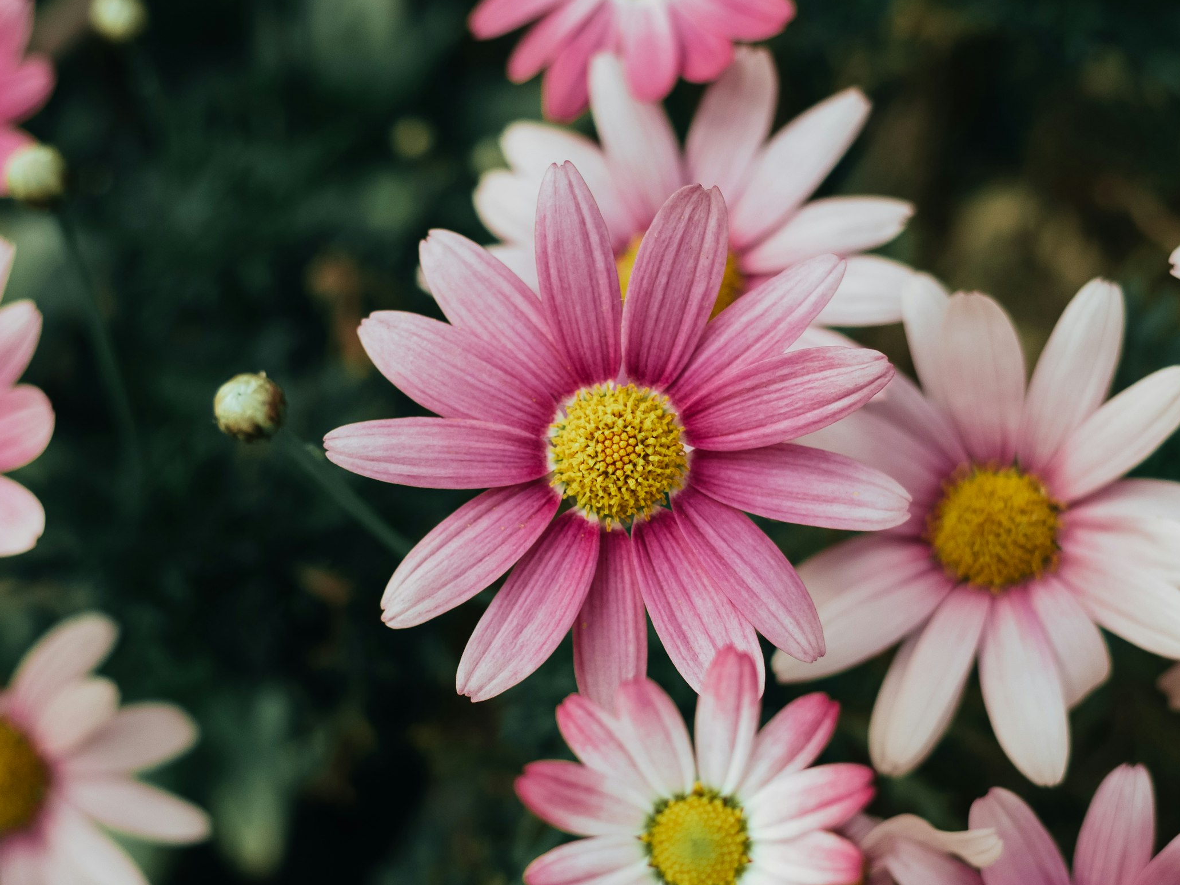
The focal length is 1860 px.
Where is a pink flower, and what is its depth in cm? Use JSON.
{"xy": [614, 446], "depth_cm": 18.0}
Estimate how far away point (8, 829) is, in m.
0.23
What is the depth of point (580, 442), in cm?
18.1
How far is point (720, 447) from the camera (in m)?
0.18
